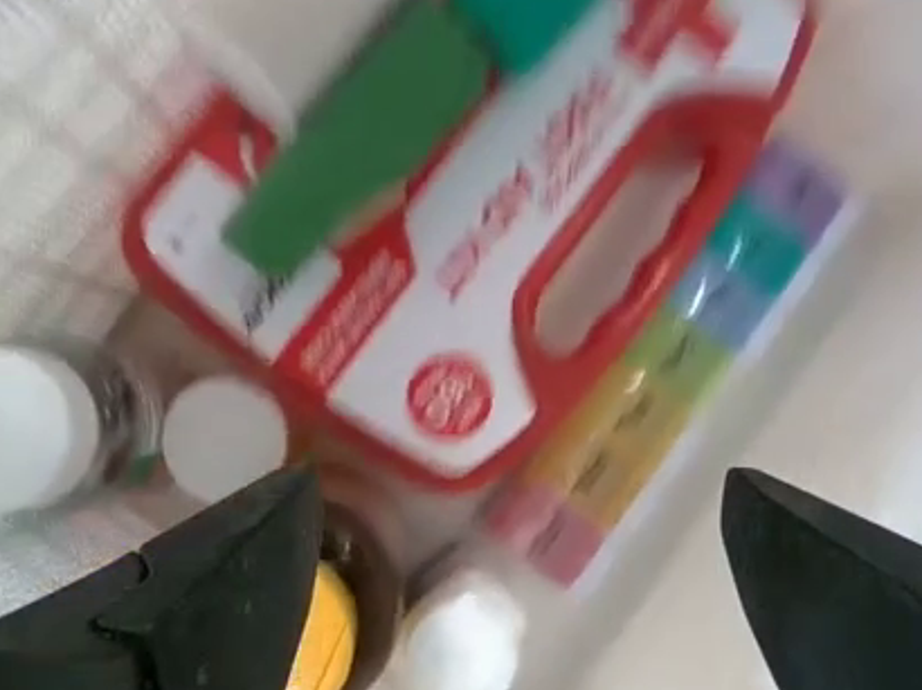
In camera terms, does the TCP go up or down to point at the red first-aid case seen at (486,214)?
Answer: up
Please say distance from gripper finger tip until the rainbow pill organiser seen at (689,371). Measure in cm.
Answer: 23.4
How far to the side of the end effector does the red first-aid case seen at (486,214) lie? Measure in cm. Positive means right.
Answer: -0.4
what's the forward distance to the red first-aid case seen at (486,214) from the fingertips along the approach axis
Measure in cm.
Answer: 16.5
